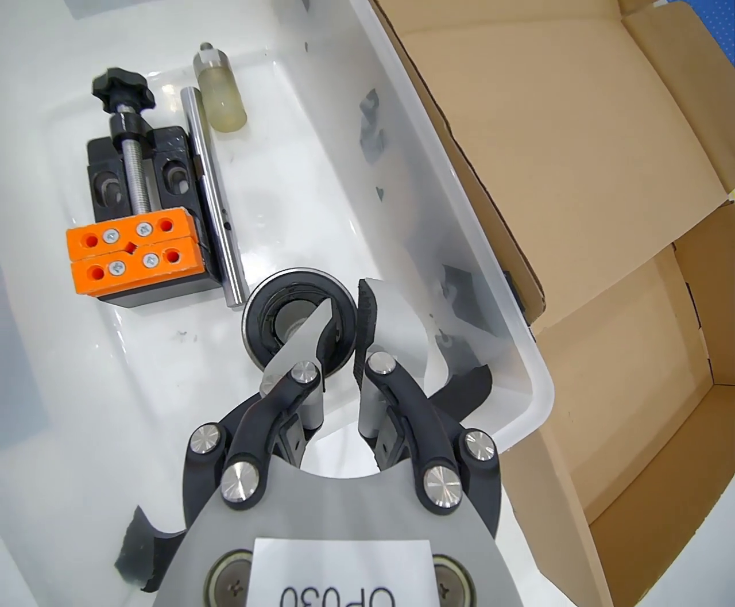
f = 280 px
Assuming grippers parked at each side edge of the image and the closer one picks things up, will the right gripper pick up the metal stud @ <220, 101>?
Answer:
no
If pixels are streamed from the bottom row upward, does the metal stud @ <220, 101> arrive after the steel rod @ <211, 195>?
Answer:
yes
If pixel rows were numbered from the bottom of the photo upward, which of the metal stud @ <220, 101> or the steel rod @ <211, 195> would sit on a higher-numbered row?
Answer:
the metal stud
